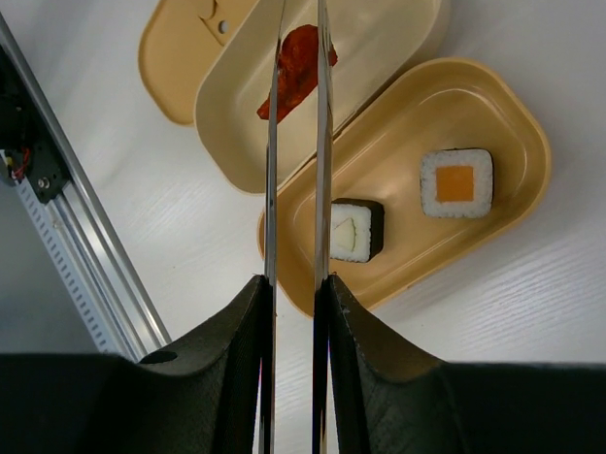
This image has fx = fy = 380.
Which object has the greater depth, pixel (389, 347) or pixel (448, 145)?
A: pixel (389, 347)
B: pixel (448, 145)
Answer: B
Is pixel (550, 50) out past 14cm from the camera?
A: Yes
B: No
Answer: A
Distance of the orange tray @ (500, 112) from the lens?
A: 22.2cm
B: 35.8cm
Answer: A
Looking at this photo, would you say pixel (242, 86) is nearer to the camera than pixel (405, 284)?
A: Yes
B: No
Answer: B
Pixel (190, 295): how much farther than pixel (501, 329)?
A: 14.1cm
B: 29.1cm
Answer: A
